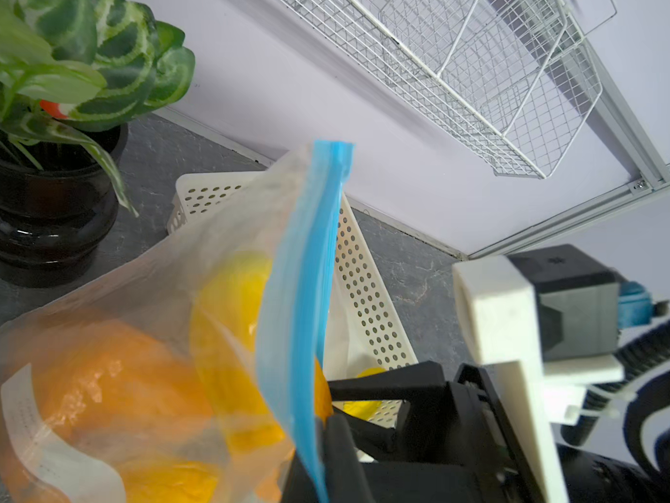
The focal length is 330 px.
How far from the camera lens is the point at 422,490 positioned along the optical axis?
119 mm

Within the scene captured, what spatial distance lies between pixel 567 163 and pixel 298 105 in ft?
1.734

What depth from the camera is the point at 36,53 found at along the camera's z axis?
98 mm

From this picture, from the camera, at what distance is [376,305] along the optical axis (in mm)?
507

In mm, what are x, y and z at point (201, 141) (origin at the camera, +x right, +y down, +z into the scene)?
(-201, -154, 479)

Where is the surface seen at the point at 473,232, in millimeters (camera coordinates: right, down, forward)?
(344, -45, 844)

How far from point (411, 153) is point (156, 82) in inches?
19.63

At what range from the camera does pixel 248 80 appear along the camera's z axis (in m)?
0.456

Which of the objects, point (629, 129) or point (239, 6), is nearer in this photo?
point (239, 6)

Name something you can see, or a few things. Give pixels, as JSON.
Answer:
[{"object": "clear zip-top bag", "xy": [149, 290]}]

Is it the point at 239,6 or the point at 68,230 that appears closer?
the point at 68,230

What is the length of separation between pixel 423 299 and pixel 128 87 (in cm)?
63.8

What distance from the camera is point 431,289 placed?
2.395 feet

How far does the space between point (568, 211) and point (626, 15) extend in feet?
1.472

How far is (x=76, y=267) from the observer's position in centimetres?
29.5

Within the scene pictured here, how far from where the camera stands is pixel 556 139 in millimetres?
594

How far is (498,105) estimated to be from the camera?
487 millimetres

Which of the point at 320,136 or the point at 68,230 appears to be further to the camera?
the point at 320,136
